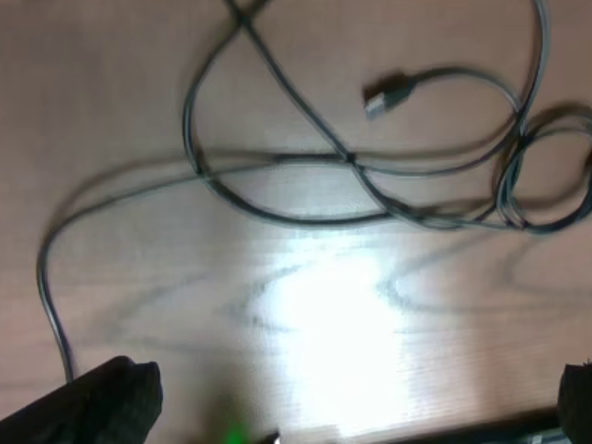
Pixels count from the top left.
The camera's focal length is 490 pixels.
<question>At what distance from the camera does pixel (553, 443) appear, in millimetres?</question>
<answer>Roughly 424mm.</answer>
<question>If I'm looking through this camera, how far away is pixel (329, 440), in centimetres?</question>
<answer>42.5cm.</answer>
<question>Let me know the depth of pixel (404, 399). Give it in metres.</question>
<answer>It's about 0.414m away.</answer>
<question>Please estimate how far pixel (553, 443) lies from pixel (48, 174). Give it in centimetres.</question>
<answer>Straight line: 46.7cm.</answer>
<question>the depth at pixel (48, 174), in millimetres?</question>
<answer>316mm from the camera.</answer>
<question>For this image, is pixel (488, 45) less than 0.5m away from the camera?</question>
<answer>yes</answer>
